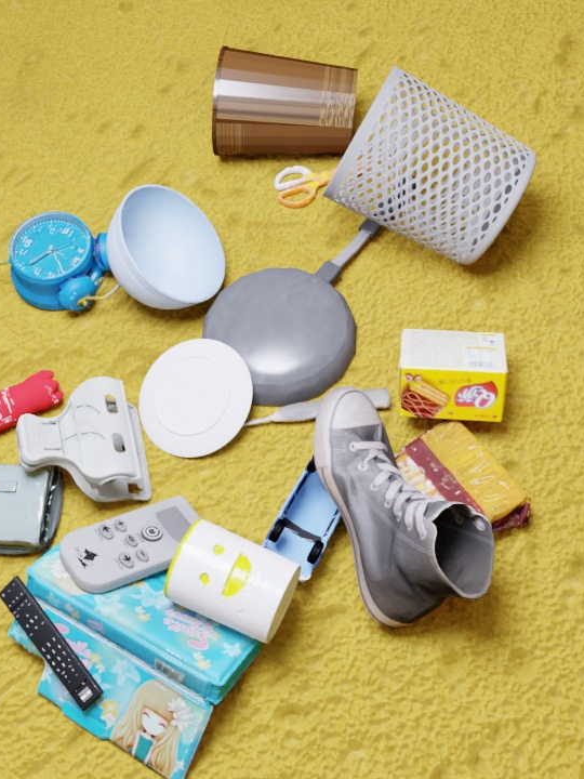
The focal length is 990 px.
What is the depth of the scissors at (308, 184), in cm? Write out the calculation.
Opposite edges: (274, 179), (332, 179)
Physical size parallel to the image plane ≈ 7.3 cm
Size in the image = 332 - 274 = 58 px
Depth = focal length × physical size / size in the image = 990 × 7.3 / 58 = 124.6 cm
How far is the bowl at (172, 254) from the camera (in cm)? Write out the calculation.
Opposite edges: (164, 186), (164, 310)
Physical size parallel to the image plane ≈ 14.4 cm
Size in the image = 310 - 186 = 124 px
Depth = focal length × physical size / size in the image = 990 × 14.4 / 124 = 115.0 cm
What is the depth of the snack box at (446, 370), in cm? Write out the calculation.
Opposite edges: (399, 375), (507, 375)
Physical size parallel to the image plane ≈ 11.2 cm
Size in the image = 507 - 399 = 108 px
Depth = focal length × physical size / size in the image = 990 × 11.2 / 108 = 102.7 cm
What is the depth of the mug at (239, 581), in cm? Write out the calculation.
Opposite edges: (174, 554), (288, 607)
Physical size parallel to the image plane ≈ 11.8 cm
Size in the image = √((288 - 174)² + (607 - 554)²) = 126 px
Depth = focal length × physical size / size in the image = 990 × 11.8 / 126 = 92.7 cm
